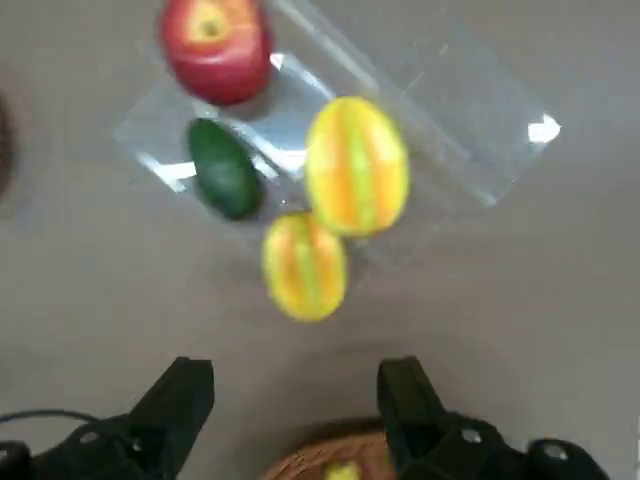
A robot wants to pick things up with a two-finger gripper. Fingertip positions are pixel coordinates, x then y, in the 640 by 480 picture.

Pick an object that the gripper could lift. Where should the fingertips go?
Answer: [[296, 183], [409, 154]]

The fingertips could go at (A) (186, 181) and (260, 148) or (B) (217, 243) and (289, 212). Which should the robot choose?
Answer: A

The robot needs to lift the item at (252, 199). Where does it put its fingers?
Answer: [[187, 181], [265, 156]]

